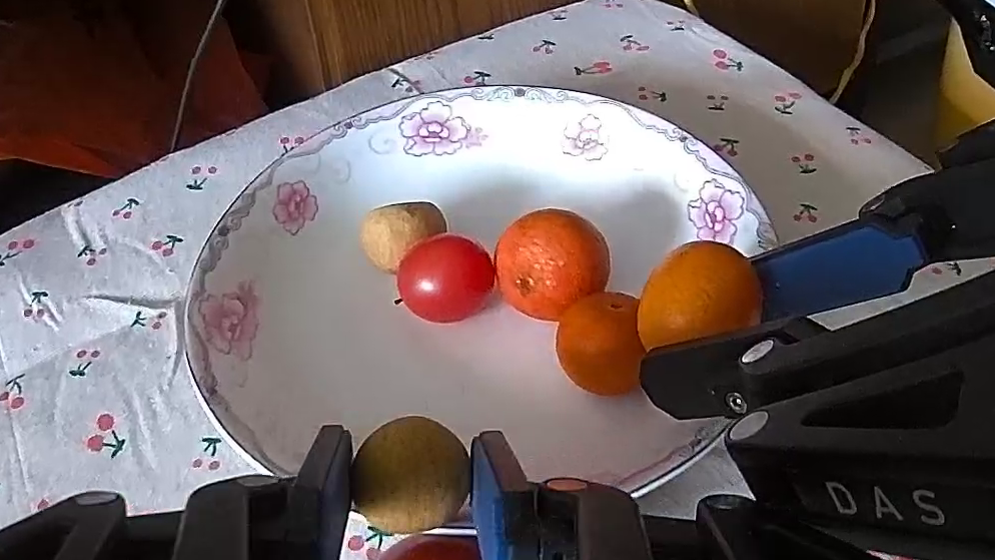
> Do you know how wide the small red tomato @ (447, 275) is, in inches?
approximately 1.2 in
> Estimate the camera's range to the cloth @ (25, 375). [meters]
approximately 0.251 m
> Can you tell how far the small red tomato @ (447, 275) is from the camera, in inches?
approximately 8.9 in
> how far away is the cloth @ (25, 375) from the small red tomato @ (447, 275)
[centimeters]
approximately 16.2 cm
